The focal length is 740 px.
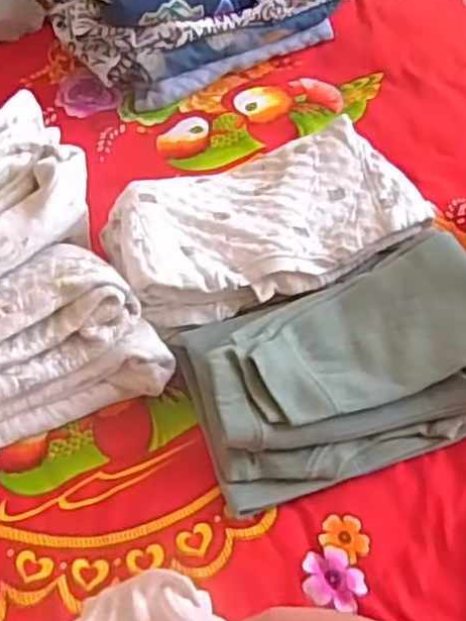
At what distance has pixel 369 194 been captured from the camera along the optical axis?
28.53 inches

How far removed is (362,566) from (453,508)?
0.087 metres

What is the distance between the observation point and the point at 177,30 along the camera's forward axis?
0.906 metres

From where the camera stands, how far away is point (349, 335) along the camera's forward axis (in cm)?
66.4

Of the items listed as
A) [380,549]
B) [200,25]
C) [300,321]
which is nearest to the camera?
[380,549]

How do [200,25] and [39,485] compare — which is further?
[200,25]

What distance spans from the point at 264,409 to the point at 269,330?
77mm

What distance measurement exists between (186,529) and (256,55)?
25.69 inches

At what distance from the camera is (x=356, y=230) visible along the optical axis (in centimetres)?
70.7

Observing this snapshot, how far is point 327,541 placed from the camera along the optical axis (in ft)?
1.956

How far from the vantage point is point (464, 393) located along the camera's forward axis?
62.6cm

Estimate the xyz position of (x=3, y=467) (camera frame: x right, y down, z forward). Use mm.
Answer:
(-199, 135, 653)

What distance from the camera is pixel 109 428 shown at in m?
0.673

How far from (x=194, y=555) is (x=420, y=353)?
252 millimetres

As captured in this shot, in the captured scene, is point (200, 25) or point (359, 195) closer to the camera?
point (359, 195)

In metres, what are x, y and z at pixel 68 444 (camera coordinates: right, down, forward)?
(-0.146, 0.118, 0.666)

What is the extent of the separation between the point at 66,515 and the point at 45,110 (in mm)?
552

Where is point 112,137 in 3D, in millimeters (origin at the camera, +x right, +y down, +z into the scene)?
(-151, -216, 920)

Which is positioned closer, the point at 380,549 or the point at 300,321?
the point at 380,549

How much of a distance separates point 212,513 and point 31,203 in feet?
1.066

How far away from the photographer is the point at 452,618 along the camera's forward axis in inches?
21.35

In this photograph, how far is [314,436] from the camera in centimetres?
62.2

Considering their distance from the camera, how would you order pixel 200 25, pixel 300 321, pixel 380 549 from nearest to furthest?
1. pixel 380 549
2. pixel 300 321
3. pixel 200 25
